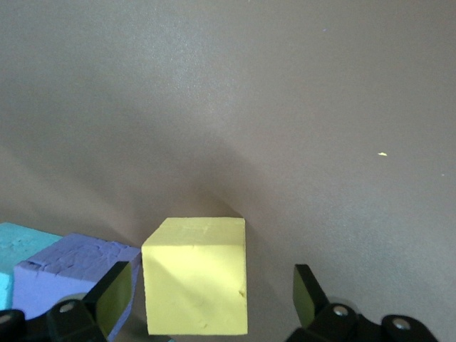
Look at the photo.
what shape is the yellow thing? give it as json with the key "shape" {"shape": "cube"}
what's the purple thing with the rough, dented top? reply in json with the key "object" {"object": "block"}
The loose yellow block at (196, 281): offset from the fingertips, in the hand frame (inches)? 0.4 inches to the left, 0.1 inches down, 0.0 inches back
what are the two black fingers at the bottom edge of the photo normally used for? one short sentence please they're used for gripping and picking things up.
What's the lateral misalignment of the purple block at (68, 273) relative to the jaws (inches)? 3.6 inches to the left
